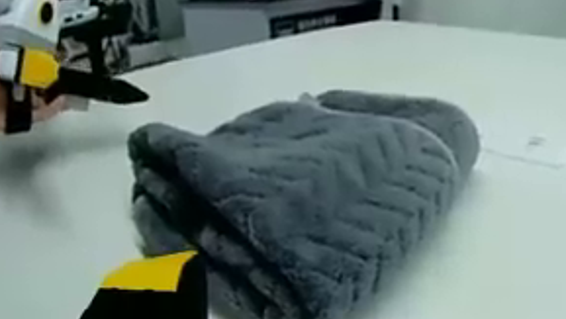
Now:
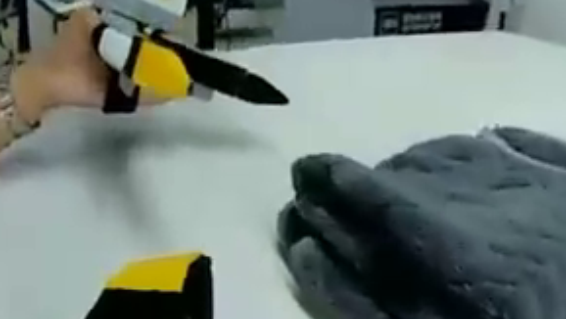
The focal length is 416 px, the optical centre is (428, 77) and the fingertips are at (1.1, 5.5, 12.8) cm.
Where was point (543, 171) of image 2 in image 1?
[341, 117]
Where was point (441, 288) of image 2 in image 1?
[210, 207]
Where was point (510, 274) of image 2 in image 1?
[259, 189]
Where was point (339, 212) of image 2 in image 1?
[157, 167]
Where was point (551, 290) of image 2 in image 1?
[301, 201]
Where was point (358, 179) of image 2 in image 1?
[162, 136]
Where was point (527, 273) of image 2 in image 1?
[276, 187]
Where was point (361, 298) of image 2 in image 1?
[175, 235]
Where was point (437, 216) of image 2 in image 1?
[214, 152]
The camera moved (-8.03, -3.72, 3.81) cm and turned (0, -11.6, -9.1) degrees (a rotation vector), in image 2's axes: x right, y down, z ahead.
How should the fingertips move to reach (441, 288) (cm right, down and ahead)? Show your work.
In image 1: (210, 207)
Lens distortion: too large to triangulate
Depth by eye ≈ 15.0 cm
Right of the camera ≈ 0.5 cm
Down from the camera ≈ 8.4 cm
From the fingertips = (right, down, depth) − fingertips = (0.5, 8.4, 15.0) − (1.1, 5.5, 12.8) = (-0.6, 2.9, 2.2) cm
If I closed now, would that point be between the fingertips? no
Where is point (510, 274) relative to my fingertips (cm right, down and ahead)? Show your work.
In image 1: (259, 189)
Lens distortion: too large to triangulate
Depth by eye ≈ 14.8 cm
Right of the camera ≈ 3.2 cm
Down from the camera ≈ 7.8 cm
From the fingertips = (right, down, depth) − fingertips = (3.2, 7.8, 14.8) − (1.1, 5.5, 12.8) = (2.1, 2.3, 2.0) cm
If I closed now, would that point be between the fingertips? no
